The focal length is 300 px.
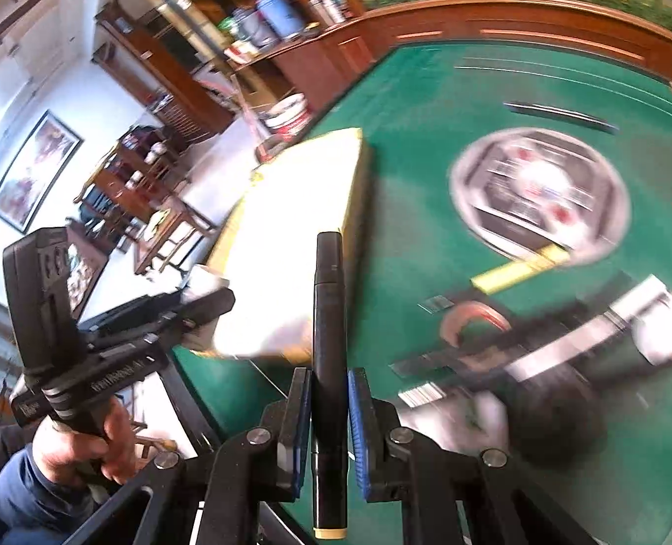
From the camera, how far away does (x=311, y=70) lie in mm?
1399

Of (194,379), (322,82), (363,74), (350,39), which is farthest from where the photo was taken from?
(322,82)

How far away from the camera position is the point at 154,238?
1412 millimetres

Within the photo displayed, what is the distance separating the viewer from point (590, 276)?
179 mm

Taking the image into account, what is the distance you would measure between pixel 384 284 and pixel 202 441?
10.18 inches

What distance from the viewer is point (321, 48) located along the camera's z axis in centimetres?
120.8

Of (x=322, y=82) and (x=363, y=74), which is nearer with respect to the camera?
(x=363, y=74)

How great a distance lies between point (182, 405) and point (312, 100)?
6.021ft

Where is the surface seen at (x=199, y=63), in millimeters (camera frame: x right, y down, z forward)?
(-2185, -3495, 3745)

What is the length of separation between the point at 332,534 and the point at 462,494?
0.208 feet

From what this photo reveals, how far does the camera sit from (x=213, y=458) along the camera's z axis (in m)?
0.070

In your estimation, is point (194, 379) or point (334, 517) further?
point (194, 379)

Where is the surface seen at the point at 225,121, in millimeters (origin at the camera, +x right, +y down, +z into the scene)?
(-1445, -2036, 3488)

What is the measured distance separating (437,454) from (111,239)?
15.275ft

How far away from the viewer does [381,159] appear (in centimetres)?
36.4

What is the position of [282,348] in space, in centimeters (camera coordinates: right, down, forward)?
(-4.7, 6.7, 26.1)

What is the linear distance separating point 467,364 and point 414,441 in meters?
0.142

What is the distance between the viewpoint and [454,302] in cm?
23.1

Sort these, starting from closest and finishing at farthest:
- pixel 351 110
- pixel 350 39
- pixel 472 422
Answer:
pixel 472 422 → pixel 351 110 → pixel 350 39

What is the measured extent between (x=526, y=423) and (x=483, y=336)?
75mm

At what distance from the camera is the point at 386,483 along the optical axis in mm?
62

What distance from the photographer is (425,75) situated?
0.436 metres
